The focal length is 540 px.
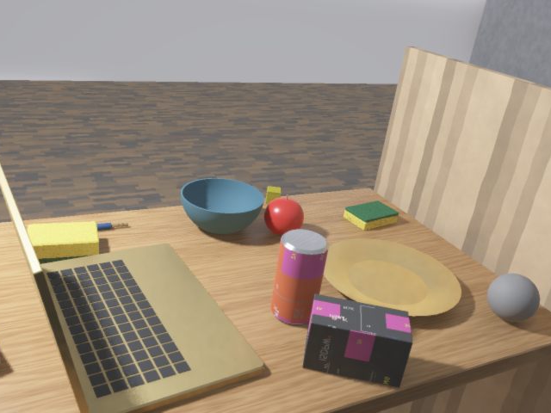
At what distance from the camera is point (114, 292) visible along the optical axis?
2.484ft

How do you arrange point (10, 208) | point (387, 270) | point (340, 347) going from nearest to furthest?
point (10, 208) < point (340, 347) < point (387, 270)

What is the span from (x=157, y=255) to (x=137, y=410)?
12.40 inches

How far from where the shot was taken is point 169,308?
74.2cm

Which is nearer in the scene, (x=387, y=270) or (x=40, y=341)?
(x=40, y=341)

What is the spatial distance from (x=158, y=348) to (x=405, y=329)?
305mm

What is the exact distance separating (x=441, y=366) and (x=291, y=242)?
0.847 ft

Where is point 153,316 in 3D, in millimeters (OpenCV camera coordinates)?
(-163, 147, 722)

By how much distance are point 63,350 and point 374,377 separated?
0.375m

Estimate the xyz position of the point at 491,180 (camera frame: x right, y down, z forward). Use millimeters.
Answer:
(391, -48, 998)

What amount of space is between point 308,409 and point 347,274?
0.313 m

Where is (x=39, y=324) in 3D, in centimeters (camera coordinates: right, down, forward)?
(-30.6, 15.3, 69.4)

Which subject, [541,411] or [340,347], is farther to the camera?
[541,411]

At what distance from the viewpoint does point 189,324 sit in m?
0.717

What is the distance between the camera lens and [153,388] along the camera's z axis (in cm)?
60.7

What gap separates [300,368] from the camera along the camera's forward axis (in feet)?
2.253

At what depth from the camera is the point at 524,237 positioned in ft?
3.106

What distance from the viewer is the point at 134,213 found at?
39.57 inches

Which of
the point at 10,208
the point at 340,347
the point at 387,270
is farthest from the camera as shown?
the point at 387,270

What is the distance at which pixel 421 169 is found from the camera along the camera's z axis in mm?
1152

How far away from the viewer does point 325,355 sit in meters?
0.675

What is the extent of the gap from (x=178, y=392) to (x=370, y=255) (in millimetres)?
468
